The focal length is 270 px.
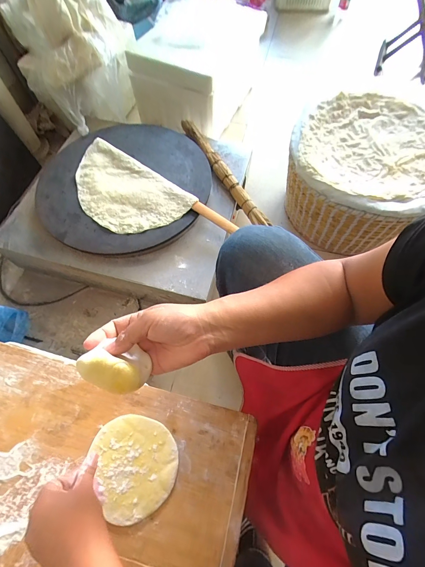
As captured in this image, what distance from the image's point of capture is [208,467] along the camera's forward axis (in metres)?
0.441

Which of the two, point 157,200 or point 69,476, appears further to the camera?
point 157,200

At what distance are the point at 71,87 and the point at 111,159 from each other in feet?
1.280

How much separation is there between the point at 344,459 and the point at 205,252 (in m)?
0.592

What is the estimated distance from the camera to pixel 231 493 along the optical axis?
0.427 m

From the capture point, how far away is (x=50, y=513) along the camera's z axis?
0.310m

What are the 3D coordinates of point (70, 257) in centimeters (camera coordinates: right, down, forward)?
(-39.6, -7.2, 76.6)

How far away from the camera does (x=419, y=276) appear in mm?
256

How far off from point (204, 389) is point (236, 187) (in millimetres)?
595

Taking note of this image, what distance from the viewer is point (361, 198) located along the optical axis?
2.312 ft

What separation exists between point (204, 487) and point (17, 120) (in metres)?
1.413

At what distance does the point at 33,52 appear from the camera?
106.8 cm

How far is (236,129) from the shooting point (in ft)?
4.148

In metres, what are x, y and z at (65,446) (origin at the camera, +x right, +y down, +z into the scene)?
(-0.242, 0.267, 0.451)

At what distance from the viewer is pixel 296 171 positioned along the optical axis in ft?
2.646

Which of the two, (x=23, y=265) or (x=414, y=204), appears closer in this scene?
(x=414, y=204)

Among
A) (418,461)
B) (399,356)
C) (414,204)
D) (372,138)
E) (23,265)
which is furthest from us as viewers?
(23,265)

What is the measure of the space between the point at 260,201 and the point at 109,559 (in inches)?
40.00

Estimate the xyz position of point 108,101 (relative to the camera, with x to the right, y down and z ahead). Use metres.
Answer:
(-0.407, -0.714, 1.077)

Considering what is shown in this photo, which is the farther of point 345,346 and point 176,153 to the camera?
point 176,153

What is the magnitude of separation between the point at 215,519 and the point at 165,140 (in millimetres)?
992

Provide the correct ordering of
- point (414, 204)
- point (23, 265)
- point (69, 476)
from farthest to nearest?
1. point (23, 265)
2. point (414, 204)
3. point (69, 476)

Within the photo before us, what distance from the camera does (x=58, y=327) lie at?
854mm
